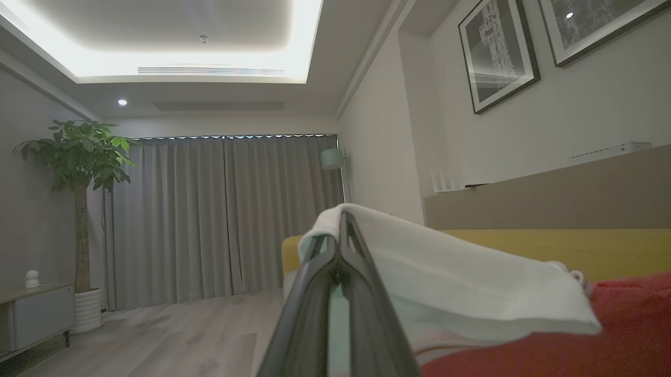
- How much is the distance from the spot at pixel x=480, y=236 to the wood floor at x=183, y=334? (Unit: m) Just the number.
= 2.22
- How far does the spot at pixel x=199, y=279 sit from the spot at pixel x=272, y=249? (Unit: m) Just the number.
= 0.93
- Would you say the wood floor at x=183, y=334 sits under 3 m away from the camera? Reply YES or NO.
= YES.
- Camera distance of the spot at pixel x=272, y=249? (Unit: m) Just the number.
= 3.30
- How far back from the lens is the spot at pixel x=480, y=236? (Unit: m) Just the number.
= 0.97
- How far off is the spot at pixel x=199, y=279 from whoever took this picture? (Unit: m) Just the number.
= 3.06
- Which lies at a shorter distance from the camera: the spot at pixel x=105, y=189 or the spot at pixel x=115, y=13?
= spot at pixel x=115, y=13
